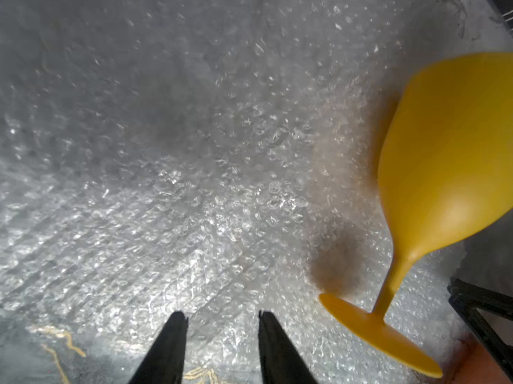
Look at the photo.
Prompt: Tell me the horizontal and vertical moves to align the end effector with the bubble wrap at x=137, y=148. (Unit: mm) Answer in JSON. Count right and up as positive.
Response: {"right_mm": -50, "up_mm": 51}

Prompt: Along the tool's pointing axis, how far past the tip is the bubble wrap? (Unit: mm) Answer in JSON.
Response: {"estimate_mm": 68}

